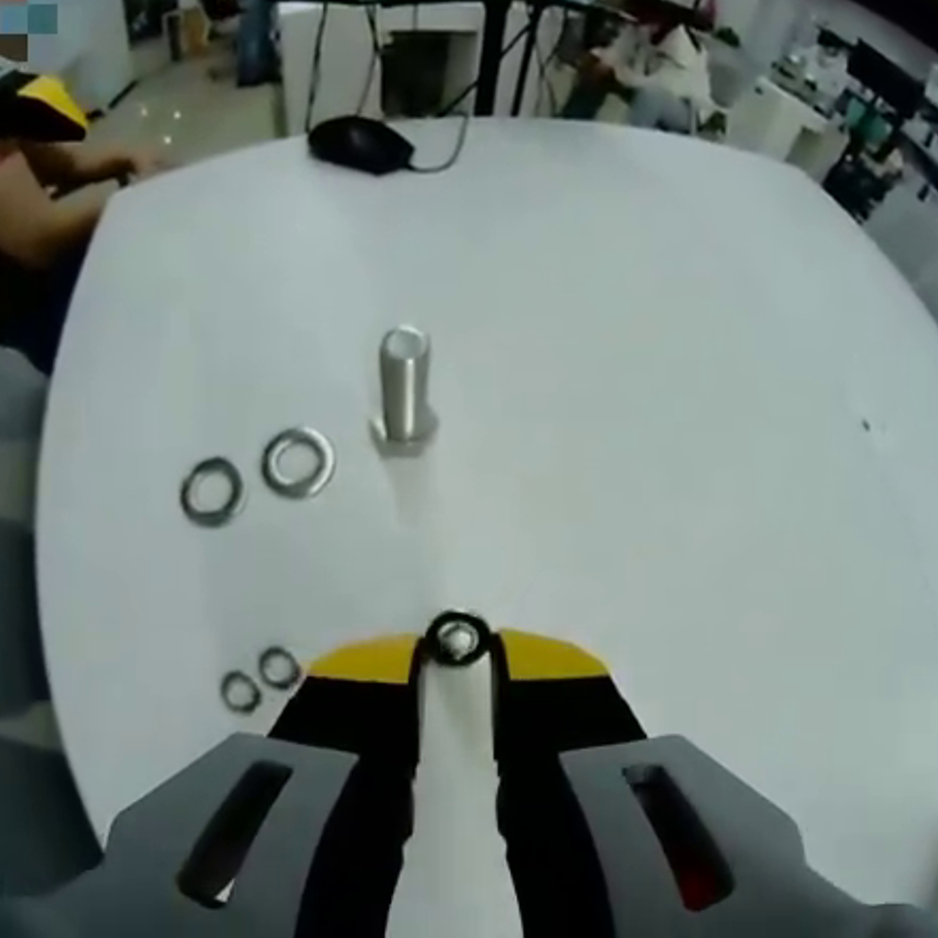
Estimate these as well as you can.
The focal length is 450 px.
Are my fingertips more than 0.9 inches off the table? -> Yes
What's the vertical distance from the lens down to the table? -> Roughly 7.7 inches
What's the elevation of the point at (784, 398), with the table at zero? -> Roughly 0.0 inches
